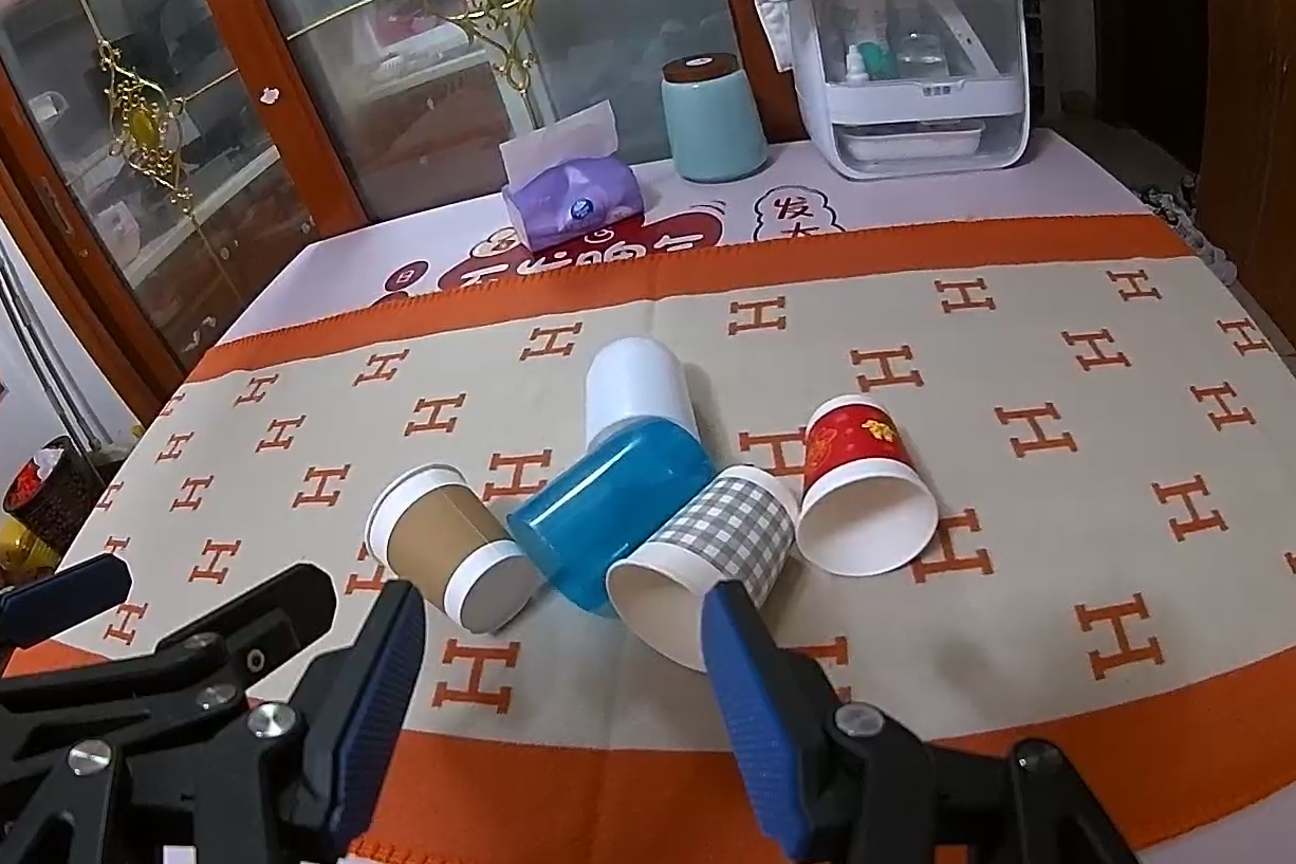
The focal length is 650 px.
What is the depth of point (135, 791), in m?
0.07
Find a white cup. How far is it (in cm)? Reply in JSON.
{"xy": [636, 386], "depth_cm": 38.8}
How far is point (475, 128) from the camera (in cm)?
85.1
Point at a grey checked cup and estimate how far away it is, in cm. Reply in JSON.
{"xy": [710, 547], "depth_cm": 27.8}
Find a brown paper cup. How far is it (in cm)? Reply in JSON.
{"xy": [448, 543], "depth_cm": 33.8}
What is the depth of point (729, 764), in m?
0.26
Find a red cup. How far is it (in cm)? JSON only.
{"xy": [861, 485], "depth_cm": 29.5}
